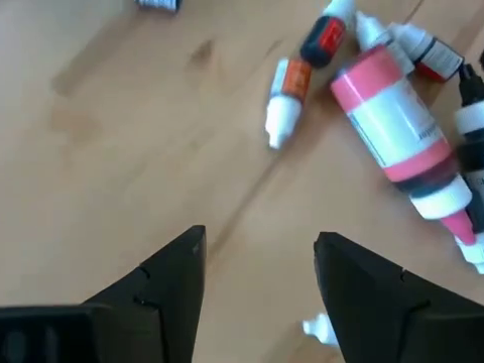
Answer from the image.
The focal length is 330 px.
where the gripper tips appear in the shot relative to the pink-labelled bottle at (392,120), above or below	below
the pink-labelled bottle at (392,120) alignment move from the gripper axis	right by 7.0 cm / up by 3.0 cm
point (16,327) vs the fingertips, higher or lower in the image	lower
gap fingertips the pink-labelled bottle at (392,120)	10.3 cm
